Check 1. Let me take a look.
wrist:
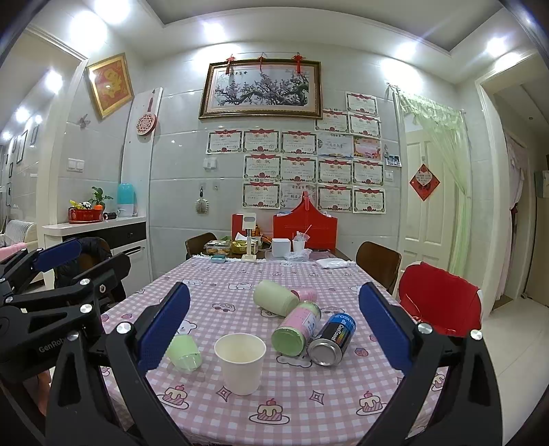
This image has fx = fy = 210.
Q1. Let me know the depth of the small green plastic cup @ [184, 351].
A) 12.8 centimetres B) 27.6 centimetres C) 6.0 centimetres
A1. B

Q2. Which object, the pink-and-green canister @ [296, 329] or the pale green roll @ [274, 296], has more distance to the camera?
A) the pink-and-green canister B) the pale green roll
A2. B

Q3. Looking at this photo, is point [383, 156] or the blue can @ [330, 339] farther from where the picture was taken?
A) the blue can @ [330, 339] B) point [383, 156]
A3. B

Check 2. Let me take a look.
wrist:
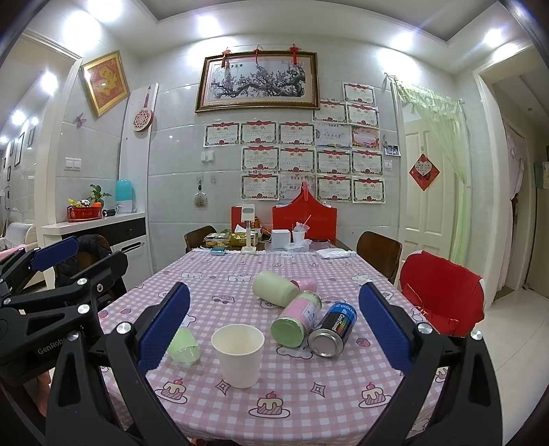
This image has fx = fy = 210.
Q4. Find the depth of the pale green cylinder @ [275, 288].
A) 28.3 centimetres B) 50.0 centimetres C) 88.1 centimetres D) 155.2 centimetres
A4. B

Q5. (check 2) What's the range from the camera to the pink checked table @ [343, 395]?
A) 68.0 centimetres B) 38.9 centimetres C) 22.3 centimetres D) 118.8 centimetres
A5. C

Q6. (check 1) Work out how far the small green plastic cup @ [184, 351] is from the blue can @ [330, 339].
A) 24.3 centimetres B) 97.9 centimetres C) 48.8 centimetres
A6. A

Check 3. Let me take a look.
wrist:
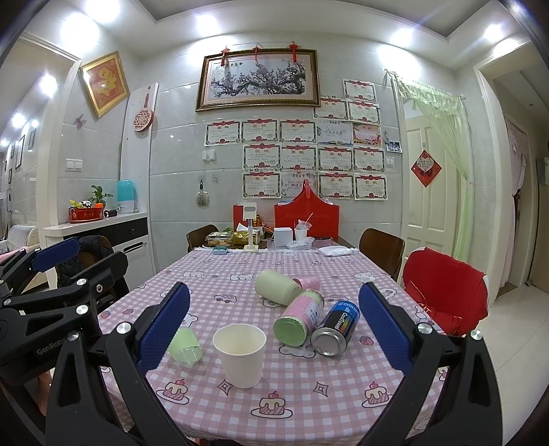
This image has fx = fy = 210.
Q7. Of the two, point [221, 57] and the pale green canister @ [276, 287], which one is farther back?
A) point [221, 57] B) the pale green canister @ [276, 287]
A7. A

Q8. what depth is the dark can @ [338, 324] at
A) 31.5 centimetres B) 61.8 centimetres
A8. A

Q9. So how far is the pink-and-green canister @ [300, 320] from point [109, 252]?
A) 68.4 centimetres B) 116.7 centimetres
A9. B

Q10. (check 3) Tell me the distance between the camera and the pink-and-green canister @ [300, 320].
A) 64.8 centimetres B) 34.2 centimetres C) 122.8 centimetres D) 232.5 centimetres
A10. B

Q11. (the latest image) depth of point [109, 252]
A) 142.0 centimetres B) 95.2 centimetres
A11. B

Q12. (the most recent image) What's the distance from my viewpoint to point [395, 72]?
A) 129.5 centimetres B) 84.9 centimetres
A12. A

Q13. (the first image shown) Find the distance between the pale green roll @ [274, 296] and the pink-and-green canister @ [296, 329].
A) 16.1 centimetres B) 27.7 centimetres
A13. A

